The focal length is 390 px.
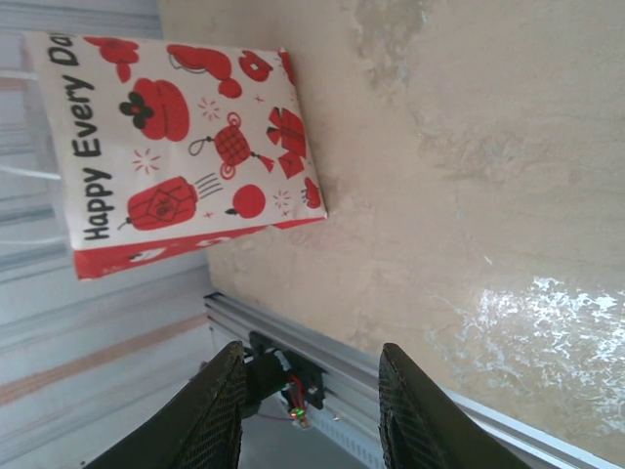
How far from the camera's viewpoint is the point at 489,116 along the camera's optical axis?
11.15 inches

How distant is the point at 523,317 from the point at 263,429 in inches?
24.62

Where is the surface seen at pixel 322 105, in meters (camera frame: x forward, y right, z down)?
(0.421, 0.014, -0.139)

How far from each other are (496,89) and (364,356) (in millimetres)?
326

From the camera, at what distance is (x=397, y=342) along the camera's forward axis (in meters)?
0.42

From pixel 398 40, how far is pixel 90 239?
308 millimetres

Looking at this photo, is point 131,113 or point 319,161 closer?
point 131,113

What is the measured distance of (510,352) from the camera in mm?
315

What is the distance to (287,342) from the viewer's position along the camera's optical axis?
0.61 meters

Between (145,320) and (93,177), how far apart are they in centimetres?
58.5

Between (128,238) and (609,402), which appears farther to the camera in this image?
(128,238)

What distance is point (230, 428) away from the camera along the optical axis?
8.5 centimetres

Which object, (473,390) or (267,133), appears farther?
(267,133)

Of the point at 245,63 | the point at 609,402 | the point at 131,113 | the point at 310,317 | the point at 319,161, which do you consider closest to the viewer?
the point at 609,402

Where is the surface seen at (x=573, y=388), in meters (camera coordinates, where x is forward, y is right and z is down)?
(0.282, 0.195, 0.115)

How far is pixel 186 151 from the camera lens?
0.34 metres

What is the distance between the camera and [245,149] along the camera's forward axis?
37.6 cm

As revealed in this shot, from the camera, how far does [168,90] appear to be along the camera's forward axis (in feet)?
1.10

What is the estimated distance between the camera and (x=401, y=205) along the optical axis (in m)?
0.37

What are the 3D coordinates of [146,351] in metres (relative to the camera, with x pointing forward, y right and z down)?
(0.811, -0.346, 0.252)

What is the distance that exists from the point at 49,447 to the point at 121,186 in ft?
2.24

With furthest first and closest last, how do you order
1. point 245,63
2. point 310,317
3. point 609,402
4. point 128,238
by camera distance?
point 310,317
point 245,63
point 128,238
point 609,402

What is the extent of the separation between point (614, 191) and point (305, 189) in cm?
27.3
